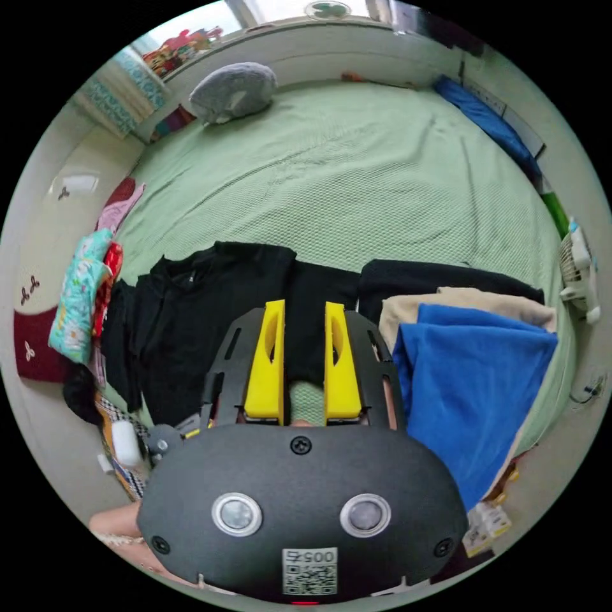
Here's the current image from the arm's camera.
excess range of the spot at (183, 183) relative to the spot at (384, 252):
14.8 centimetres
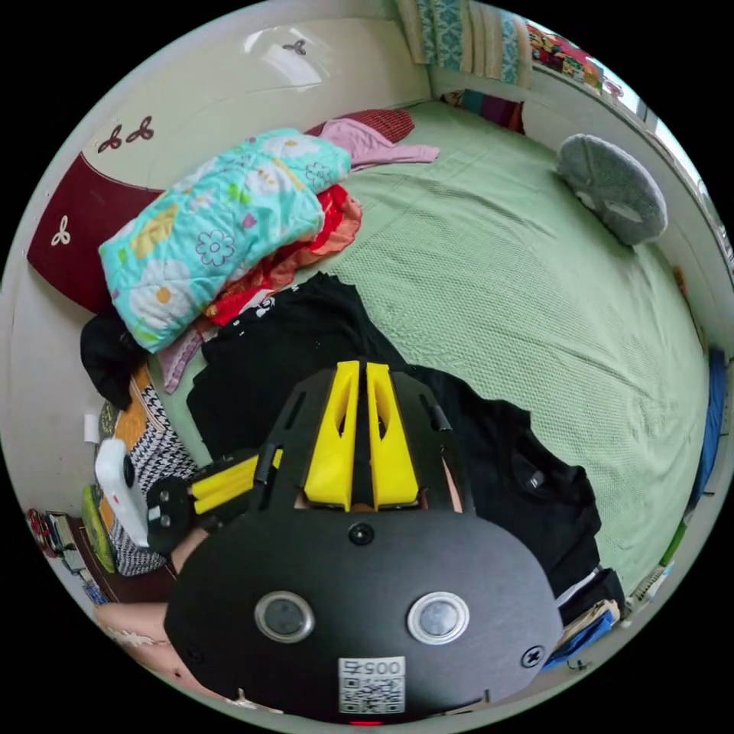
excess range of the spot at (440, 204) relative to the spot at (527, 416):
11.6 centimetres
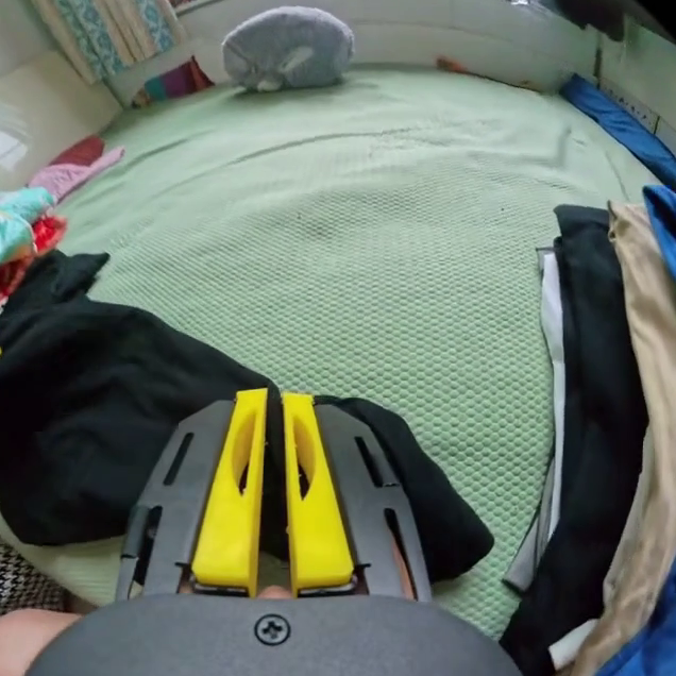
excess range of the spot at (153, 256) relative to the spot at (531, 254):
5.2 centimetres
